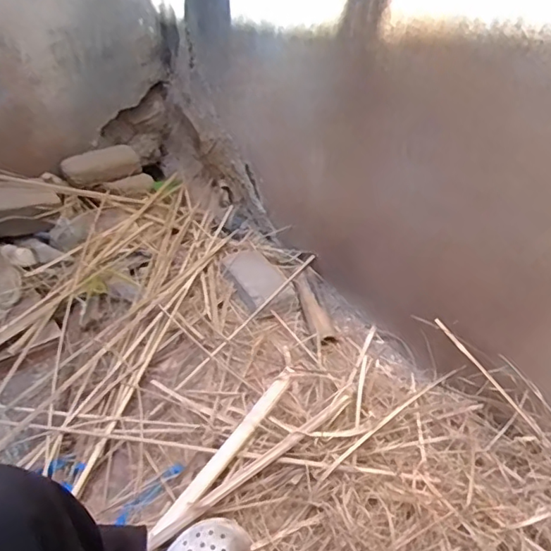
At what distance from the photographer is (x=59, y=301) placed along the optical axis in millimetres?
1190

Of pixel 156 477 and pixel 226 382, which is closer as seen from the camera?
pixel 156 477

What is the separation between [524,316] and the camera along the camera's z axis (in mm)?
871

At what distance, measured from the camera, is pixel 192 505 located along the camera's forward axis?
823 mm

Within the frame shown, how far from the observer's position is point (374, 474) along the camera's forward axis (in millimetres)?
865

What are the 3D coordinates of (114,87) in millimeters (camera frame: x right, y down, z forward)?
(-426, -498, 1485)

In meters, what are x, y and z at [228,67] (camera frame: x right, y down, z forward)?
(-0.114, -0.517, 1.375)

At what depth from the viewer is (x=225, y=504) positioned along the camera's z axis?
0.865 metres

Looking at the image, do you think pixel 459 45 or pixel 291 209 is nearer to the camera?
pixel 459 45

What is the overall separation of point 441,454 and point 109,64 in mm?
1237

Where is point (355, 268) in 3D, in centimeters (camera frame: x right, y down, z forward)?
(19.6, -1.4, 127.9)

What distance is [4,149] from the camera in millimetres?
1392

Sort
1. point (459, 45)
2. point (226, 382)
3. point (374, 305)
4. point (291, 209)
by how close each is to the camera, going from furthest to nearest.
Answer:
1. point (291, 209)
2. point (374, 305)
3. point (226, 382)
4. point (459, 45)

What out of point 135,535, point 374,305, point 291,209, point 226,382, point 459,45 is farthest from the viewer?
point 291,209

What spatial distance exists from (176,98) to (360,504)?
1.258 meters

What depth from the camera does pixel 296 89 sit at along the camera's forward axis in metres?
1.180

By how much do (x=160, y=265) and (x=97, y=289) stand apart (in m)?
0.166

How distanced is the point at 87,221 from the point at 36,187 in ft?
0.491

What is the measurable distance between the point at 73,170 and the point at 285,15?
67.8 cm

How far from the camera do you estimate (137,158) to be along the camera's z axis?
1594mm

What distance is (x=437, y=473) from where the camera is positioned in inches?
34.02

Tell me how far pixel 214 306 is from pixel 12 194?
58.4 centimetres

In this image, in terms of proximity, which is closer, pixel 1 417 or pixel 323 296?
pixel 1 417
